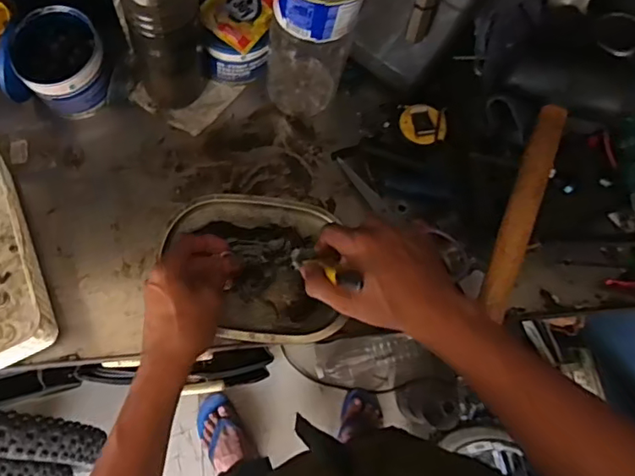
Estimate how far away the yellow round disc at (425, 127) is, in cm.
64.3
